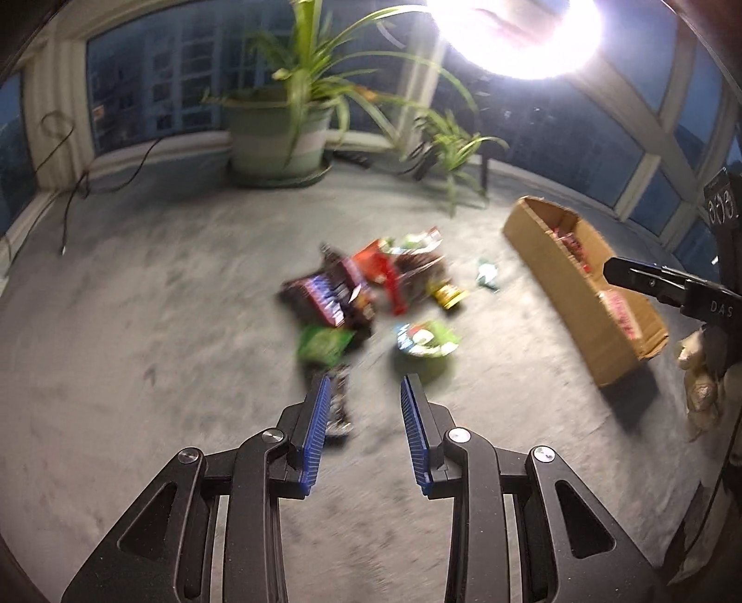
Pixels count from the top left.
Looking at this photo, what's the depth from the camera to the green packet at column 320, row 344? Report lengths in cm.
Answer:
About 19 cm
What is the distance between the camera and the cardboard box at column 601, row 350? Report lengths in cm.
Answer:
About 22 cm
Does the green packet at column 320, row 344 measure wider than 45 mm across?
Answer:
No
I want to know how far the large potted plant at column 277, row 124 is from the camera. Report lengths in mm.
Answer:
About 257 mm
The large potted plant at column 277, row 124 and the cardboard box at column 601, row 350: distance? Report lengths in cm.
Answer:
About 42 cm
